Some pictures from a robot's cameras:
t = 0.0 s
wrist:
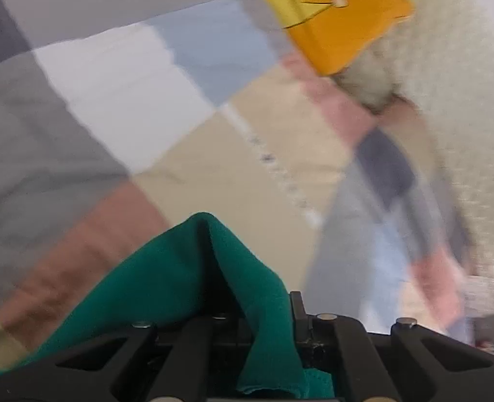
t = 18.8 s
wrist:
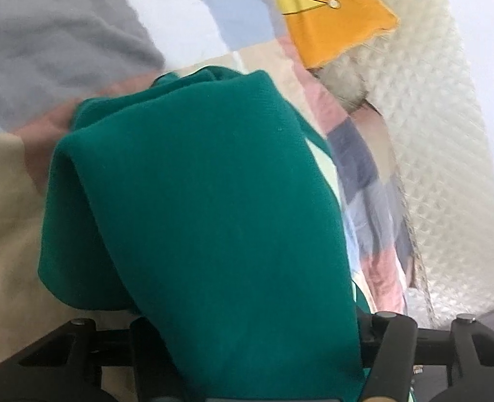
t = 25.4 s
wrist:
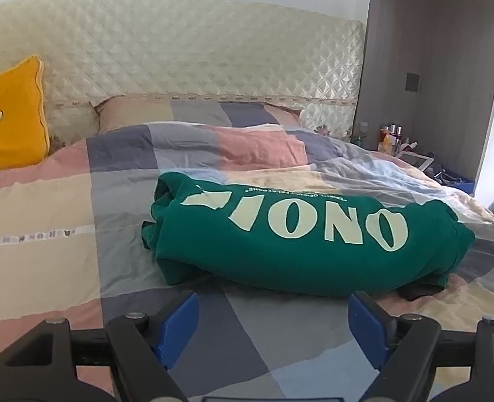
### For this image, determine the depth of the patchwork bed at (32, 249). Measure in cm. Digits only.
53.2

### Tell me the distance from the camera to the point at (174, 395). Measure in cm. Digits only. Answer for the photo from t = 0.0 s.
6.4

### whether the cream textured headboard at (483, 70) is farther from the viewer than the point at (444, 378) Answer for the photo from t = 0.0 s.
yes

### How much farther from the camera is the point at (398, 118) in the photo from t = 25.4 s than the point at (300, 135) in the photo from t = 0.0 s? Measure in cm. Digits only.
103.1

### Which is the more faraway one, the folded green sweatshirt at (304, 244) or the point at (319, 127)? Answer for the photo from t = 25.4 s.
point at (319, 127)

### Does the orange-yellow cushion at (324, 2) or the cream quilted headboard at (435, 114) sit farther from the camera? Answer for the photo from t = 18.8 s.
cream quilted headboard

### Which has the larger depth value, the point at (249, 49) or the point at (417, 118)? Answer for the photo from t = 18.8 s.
point at (417, 118)

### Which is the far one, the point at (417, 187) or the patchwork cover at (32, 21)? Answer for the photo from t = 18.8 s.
point at (417, 187)

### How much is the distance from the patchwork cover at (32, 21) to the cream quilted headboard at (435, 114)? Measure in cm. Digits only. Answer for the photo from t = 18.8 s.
116.9

